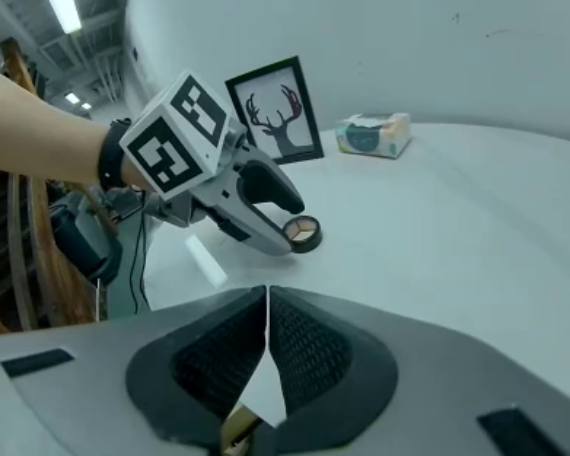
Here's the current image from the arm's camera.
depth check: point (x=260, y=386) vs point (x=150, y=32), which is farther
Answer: Point (x=150, y=32)
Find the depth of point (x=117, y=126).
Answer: Approximately 6 in
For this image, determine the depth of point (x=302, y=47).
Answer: Approximately 20 in
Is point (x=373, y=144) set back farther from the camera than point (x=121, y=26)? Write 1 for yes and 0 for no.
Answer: 0
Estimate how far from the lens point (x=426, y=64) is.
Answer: Approximately 13 in
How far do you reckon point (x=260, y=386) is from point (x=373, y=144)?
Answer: Approximately 15 in
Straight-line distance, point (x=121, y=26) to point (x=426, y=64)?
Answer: Approximately 134 in
